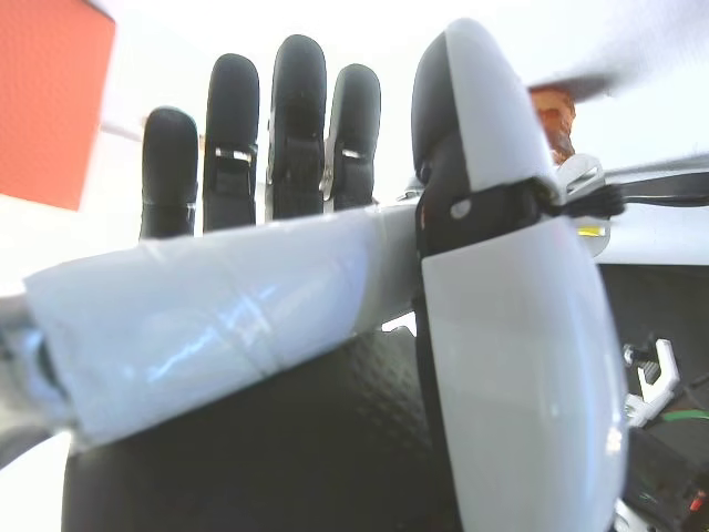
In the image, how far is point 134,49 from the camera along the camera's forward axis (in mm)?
198

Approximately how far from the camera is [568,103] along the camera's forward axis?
0.179 m

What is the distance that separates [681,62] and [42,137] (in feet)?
0.971

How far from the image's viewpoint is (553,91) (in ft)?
0.586

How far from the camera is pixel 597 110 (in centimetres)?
18.9

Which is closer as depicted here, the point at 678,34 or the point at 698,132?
the point at 678,34

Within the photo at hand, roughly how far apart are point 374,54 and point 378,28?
18 millimetres

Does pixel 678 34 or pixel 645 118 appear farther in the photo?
pixel 645 118

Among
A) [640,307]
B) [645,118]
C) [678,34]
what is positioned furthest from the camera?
[640,307]

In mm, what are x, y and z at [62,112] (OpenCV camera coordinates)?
(-143, -84, 163)

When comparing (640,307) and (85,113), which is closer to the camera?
(85,113)

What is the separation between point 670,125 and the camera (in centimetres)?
18.9

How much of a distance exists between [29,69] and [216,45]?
89mm

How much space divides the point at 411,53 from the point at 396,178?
0.174m

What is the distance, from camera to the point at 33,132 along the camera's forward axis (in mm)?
155

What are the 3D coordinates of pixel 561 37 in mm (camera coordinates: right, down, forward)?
(89, -108, 146)

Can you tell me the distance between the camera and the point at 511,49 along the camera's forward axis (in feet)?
0.519

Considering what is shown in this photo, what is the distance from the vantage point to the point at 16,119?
0.148 metres

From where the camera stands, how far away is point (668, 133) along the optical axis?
19.5cm

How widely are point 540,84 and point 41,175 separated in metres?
0.251

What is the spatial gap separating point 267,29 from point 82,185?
0.124 metres

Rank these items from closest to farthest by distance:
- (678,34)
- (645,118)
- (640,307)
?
(678,34) → (645,118) → (640,307)

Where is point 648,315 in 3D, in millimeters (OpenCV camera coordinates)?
(471, 48, 547)
